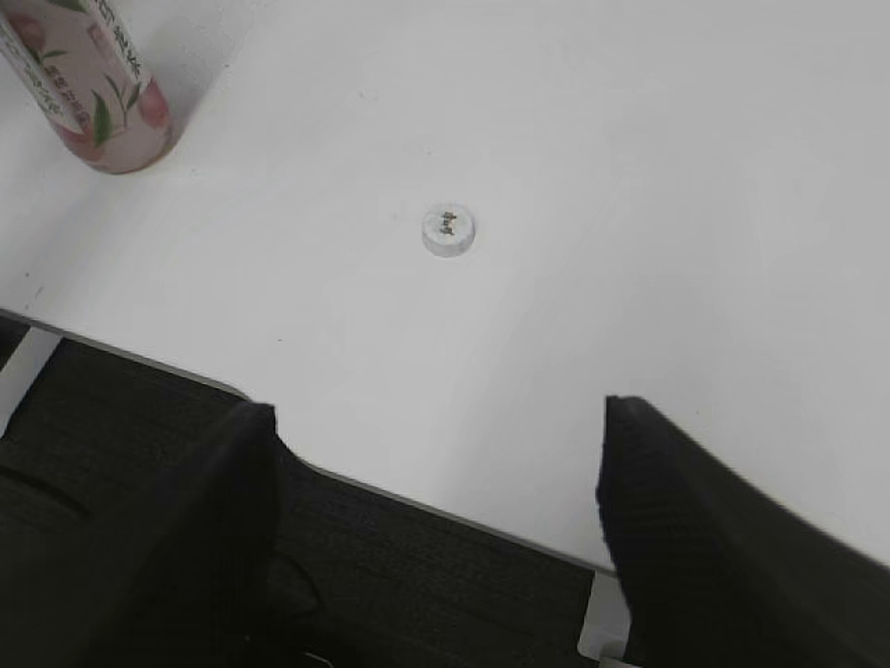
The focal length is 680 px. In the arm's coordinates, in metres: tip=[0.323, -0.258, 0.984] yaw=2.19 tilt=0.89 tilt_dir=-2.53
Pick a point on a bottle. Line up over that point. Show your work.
Bottle: at (70, 49)
Spot straight below the gripper: (422, 623)
Gap right in the image ≈ -0.183 m
Gap up in the image ≈ 0.246 m
Image right, in the arm's axes = (cos(yaw), sin(yaw)) = (cos(2.19), sin(2.19)) = (-0.580, 0.814)
Image up, in the arm's axes = (-sin(yaw), cos(yaw)) = (-0.814, -0.580)
Move = gap right × image right + gap up × image up = -0.183 × (-0.580, 0.814) + 0.246 × (-0.814, -0.580) = (-0.094, -0.292) m
Goal = tip + move = (0.323, -0.258) + (-0.094, -0.292) = (0.229, -0.550) m
Distance to move = √((-0.094)² + (-0.292)²) = 0.307 m
Lined up already (within 0.02 m)? 0.307 ≥ 0.02, so no
